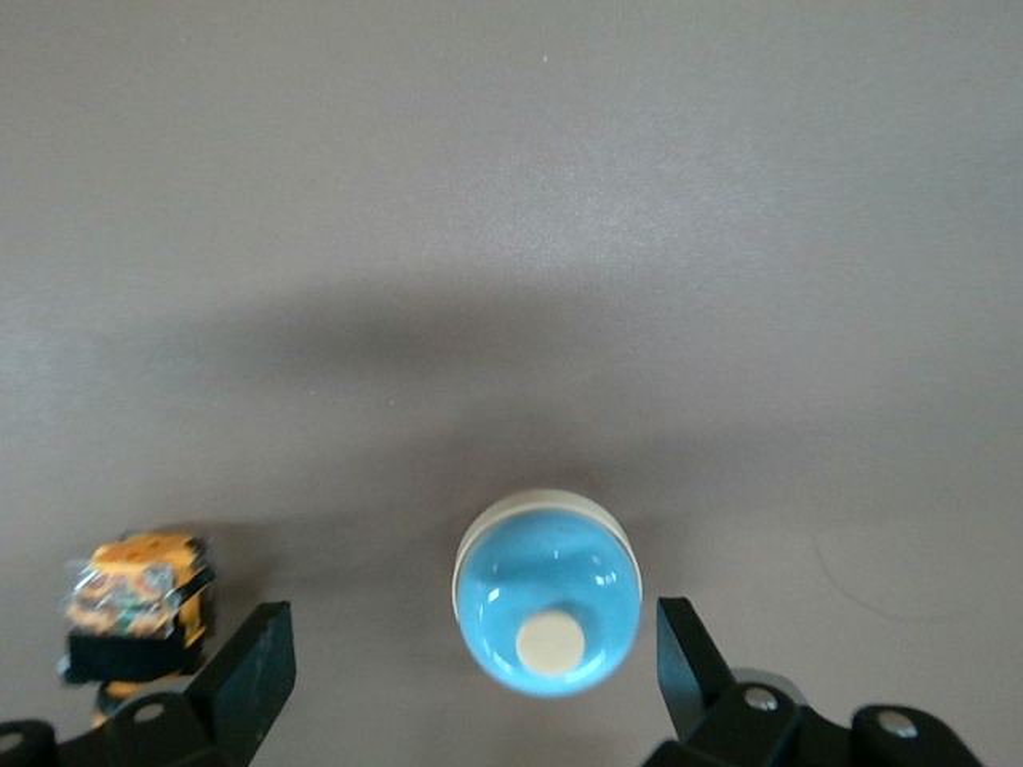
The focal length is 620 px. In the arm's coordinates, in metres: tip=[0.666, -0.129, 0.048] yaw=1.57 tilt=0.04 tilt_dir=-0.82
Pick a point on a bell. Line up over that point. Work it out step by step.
Bell: at (549, 592)
Where the gripper would land: (481, 569)
Gap right in the image ≈ 0.020 m
Gap up in the image ≈ -0.004 m
Image right, in the arm's axes = (cos(yaw), sin(yaw)) = (cos(1.57), sin(1.57)) = (0.001, 1.000)
Image up, in the arm's axes = (-sin(yaw), cos(yaw)) = (-1.000, 0.001)
Move = gap right × image right + gap up × image up = 0.020 × (0.001, 1.000) + (-0.004) × (-1.000, 0.001) = (0.004, 0.020) m
New position = tip + move = (0.666, -0.129) + (0.004, 0.020) = (0.670, -0.109) m
Distance to move = √(0.004² + 0.020²) = 0.02040 m
Lined up to begin with (within 0.02 m)? 0.02040 ≥ 0.02, so no
